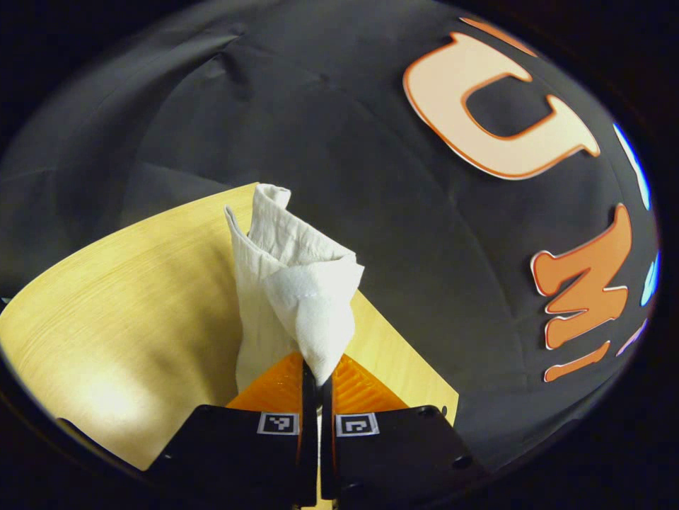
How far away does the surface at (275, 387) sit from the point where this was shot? 0.089m
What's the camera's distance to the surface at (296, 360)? 0.116m
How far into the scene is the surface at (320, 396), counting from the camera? 0.088m
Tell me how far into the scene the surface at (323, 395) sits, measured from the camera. 0.087m
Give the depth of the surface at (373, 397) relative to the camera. 0.085m
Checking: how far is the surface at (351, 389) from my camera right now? 0.092m
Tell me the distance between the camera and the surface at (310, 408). 0.075m
